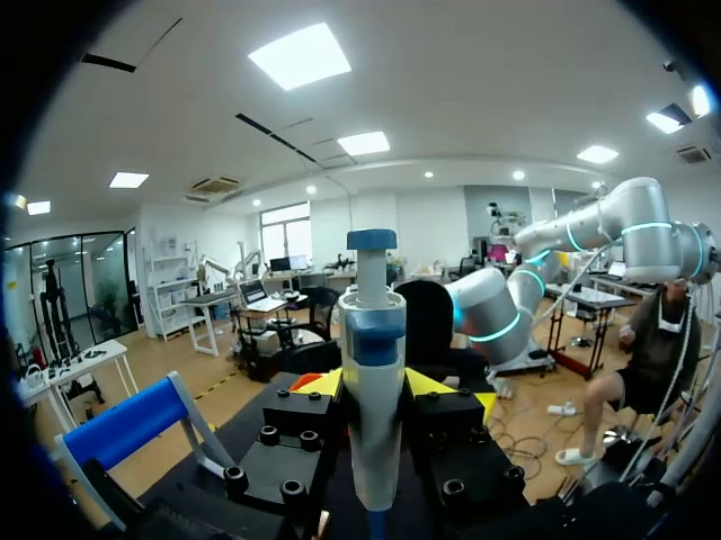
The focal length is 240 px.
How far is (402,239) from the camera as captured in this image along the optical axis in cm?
524.8

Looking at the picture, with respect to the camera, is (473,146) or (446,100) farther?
(473,146)

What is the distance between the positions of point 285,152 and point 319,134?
64.9 centimetres

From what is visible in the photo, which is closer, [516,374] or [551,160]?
[516,374]

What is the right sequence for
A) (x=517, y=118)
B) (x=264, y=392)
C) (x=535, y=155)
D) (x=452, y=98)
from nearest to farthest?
(x=264, y=392)
(x=452, y=98)
(x=517, y=118)
(x=535, y=155)

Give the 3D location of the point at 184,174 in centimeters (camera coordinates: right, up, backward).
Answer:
(-274.5, 156.3, -241.9)

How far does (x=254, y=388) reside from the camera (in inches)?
75.49

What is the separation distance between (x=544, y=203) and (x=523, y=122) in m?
3.53

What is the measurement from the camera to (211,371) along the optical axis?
7.052 ft

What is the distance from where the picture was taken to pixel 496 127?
221.8cm

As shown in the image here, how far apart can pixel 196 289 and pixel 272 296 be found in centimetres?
295.6

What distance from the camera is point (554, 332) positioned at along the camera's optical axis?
2530 millimetres

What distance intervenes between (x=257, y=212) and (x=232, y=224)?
29.89 inches

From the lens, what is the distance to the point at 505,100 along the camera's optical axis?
1.59m

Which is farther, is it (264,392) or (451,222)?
(451,222)

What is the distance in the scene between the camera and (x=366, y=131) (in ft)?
8.13

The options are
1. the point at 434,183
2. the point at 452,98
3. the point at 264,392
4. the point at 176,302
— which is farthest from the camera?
the point at 434,183

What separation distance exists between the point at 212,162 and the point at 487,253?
5274 millimetres

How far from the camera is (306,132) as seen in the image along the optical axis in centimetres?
230.6

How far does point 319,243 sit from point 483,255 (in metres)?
3.78

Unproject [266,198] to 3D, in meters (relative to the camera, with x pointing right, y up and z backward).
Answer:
(-2.274, 1.790, -4.569)

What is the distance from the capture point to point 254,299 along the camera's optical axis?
6.844 feet

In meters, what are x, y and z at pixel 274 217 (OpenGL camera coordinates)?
(-2.526, 1.654, -5.660)
